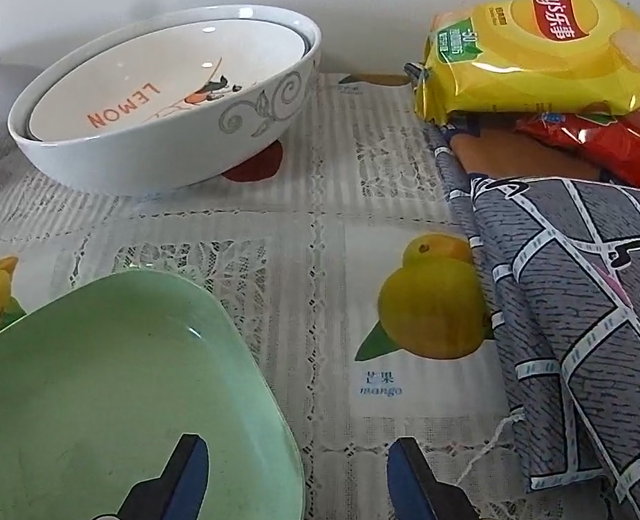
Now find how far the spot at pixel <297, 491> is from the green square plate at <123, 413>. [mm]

About 85 millimetres

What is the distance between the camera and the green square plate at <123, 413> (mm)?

About 152 millimetres

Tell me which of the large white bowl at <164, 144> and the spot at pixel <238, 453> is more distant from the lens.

The large white bowl at <164, 144>

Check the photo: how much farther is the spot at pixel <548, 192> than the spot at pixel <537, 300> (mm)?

About 32 millimetres

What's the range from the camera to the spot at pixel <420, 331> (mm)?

About 180 millimetres

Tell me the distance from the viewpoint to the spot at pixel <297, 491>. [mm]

About 110 millimetres

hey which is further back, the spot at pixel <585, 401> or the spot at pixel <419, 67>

The spot at pixel <419, 67>

